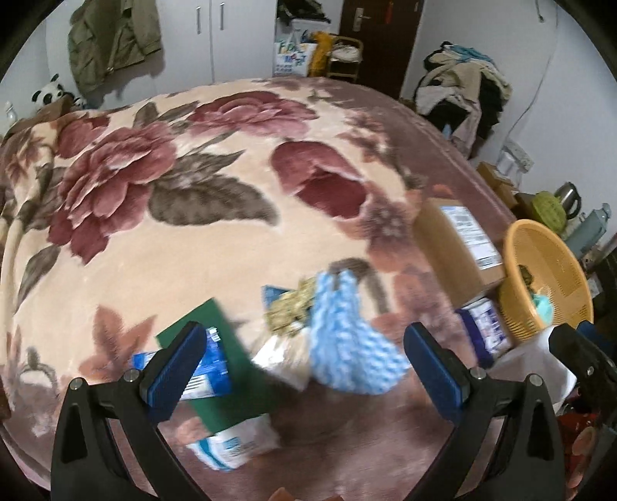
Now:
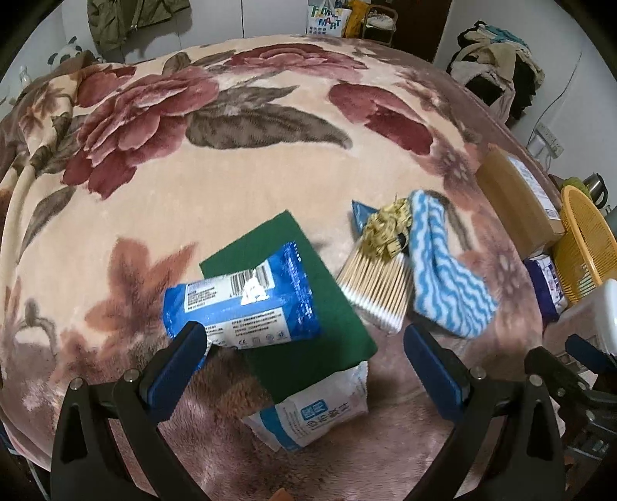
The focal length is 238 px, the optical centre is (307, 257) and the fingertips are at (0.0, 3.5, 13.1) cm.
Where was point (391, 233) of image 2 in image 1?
[286, 318]
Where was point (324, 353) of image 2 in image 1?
[239, 405]
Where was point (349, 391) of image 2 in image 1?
[255, 433]
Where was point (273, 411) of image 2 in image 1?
[206, 441]
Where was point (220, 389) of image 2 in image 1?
[175, 424]
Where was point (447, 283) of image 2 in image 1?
[343, 353]
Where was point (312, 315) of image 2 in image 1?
[228, 379]
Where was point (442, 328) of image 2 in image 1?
[337, 390]
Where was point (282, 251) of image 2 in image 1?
[206, 333]
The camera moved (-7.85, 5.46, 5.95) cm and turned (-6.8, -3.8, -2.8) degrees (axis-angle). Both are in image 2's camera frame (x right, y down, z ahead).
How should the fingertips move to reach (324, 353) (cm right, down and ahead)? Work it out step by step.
Same point in image 1: (239, 405)
Lens distortion: too large to triangulate
Depth by eye ≈ 18.0 cm
Right of the camera ≈ 1.3 cm
Down from the camera ≈ 7.8 cm
Offset = (right, down, depth) - fingertips = (1.3, 7.8, 18.0) - (0.0, 3.5, 13.1) = (1.3, 4.3, 4.9) cm
Between the fingers? no
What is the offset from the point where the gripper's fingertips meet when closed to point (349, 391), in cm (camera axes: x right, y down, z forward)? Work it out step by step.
Same point in image 1: (255, 433)
Lens distortion: too large to triangulate
Depth by eye ≈ 15.0 cm
Right of the camera ≈ 3.0 cm
Down from the camera ≈ 9.7 cm
Offset = (right, down, depth) - fingertips = (3.0, 9.7, 15.0) - (0.0, 3.5, 13.1) = (3.0, 6.2, 1.9) cm
Between the fingers? no
